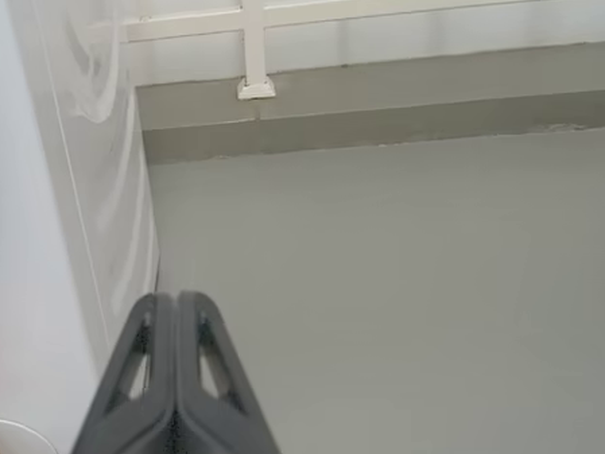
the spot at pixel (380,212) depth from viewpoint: 113.3 centimeters
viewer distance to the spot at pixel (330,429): 72.2 centimeters
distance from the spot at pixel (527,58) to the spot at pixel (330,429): 106.3 centimeters
